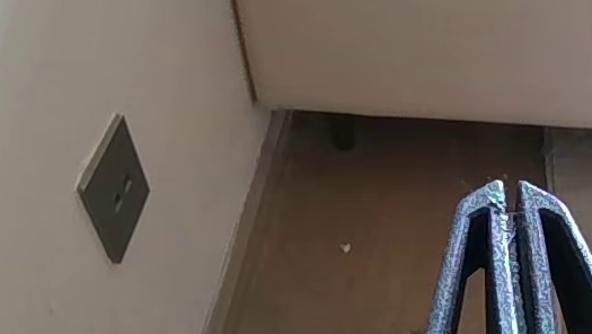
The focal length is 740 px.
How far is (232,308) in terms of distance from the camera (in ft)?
2.988

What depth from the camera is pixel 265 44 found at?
93.7 cm

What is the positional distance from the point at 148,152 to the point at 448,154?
1.876 feet

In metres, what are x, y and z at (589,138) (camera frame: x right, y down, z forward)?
(0.454, -0.048, 1.105)

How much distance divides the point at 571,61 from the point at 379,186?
34.3 centimetres

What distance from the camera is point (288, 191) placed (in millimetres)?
1096

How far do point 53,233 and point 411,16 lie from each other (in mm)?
503

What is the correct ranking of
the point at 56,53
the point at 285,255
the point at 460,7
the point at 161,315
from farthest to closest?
the point at 285,255, the point at 460,7, the point at 161,315, the point at 56,53

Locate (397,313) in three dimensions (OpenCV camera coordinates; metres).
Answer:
(0.127, 0.185, 0.922)

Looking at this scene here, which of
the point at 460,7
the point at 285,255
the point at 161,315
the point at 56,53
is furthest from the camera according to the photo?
the point at 285,255

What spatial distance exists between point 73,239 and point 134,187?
9.8 centimetres

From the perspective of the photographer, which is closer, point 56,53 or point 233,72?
point 56,53

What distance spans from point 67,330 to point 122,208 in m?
0.113

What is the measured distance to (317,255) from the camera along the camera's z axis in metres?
1.004

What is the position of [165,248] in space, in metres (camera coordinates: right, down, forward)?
(-0.118, 0.077, 0.715)

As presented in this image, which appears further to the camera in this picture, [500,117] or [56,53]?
[500,117]

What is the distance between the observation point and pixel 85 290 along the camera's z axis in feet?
1.856

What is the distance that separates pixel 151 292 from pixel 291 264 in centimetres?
33.6

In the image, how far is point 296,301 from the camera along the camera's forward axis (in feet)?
3.132

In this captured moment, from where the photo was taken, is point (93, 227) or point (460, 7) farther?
point (460, 7)

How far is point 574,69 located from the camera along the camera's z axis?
2.862ft

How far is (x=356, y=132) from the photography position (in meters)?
1.172

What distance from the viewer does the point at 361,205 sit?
106.2cm
